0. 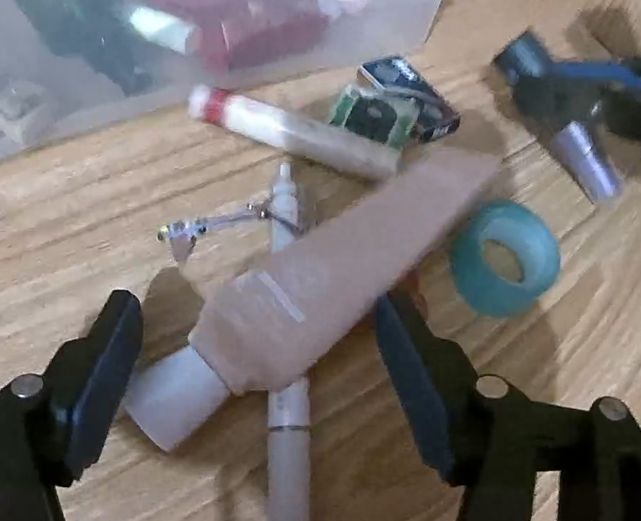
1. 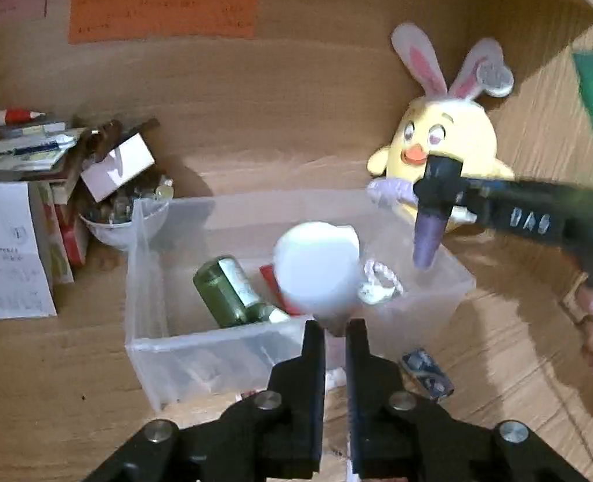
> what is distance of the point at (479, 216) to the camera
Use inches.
About 6.4 inches.
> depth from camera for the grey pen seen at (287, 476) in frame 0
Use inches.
About 4.2 inches.
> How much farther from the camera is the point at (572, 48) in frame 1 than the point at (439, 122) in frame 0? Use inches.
3.8 inches.
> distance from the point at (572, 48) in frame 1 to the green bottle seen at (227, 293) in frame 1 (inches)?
About 18.3 inches.
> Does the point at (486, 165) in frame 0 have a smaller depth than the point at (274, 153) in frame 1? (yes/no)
Yes.
